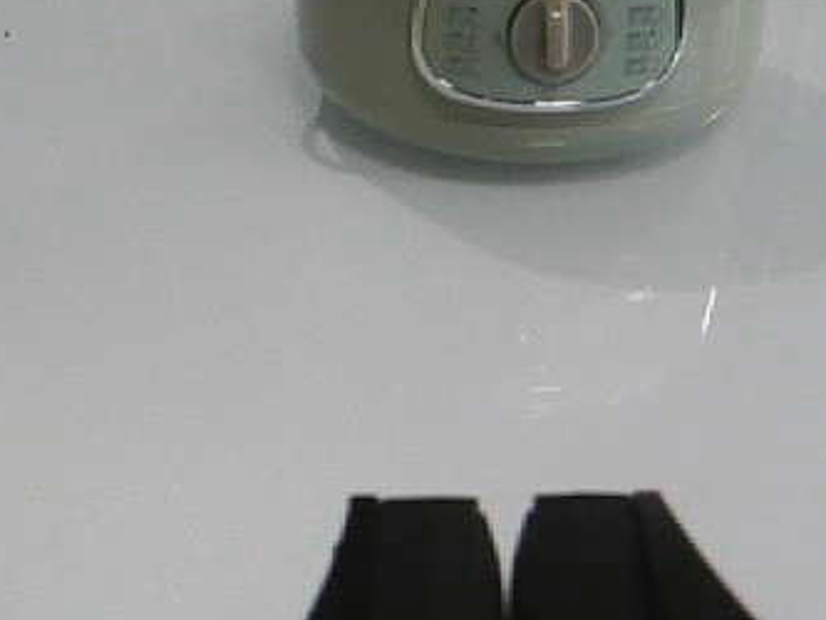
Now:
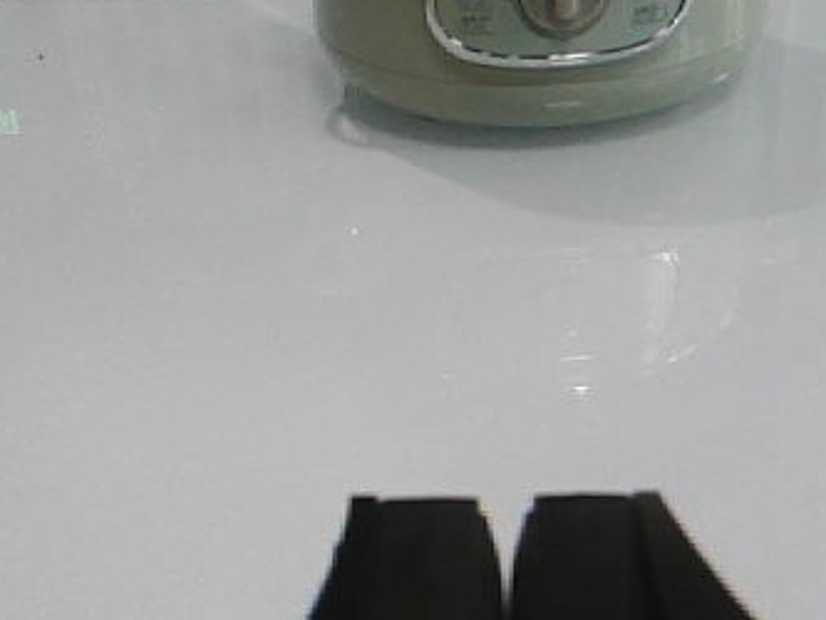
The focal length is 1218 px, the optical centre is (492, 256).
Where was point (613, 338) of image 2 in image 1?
[586, 427]
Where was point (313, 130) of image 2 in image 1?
[291, 146]
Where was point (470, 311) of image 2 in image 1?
[442, 383]
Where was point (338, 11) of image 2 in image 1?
[320, 29]
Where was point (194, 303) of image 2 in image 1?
[160, 355]
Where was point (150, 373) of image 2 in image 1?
[112, 439]
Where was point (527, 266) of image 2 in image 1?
[502, 331]
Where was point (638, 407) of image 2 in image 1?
hidden
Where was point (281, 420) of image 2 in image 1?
[245, 506]
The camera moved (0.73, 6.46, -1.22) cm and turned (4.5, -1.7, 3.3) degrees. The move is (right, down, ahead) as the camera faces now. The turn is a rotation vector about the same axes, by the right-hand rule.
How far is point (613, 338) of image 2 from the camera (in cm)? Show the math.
In image 1: (586, 427)
Lens distortion: small
Without the rotation = (586, 427) rotated by (-4.5, 1.7, -3.3) degrees = (637, 520)
Parallax in y = 520 - 338 = 182 px
Pixels from centre = 520 - 256 = 264 px
Depth = (focal length * move down - pixels from centre * move ahead) / parallax = (1218 * 6.46 - 264 * (-1.22)) / 182 = (7868.28 - (-322.08)) / 182 = 8190.36 / 182 = 45.0 cm
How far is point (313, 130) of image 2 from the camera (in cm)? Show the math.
In image 1: (291, 146)
Lens distortion: small
Without the rotation = (291, 146) rotated by (-4.5, 1.7, -3.3) degrees = (325, 253)
Parallax in y = 253 - 130 = 123 px
Pixels from centre = 253 - 256 = -3 px
Depth = (focal length * move down - pixels from centre * move ahead) / parallax = (1218 * 6.46 - (-3) * (-1.22)) / 123 = (7868.28 - 3.66) / 123 = 7864.62 / 123 = 63.9 cm
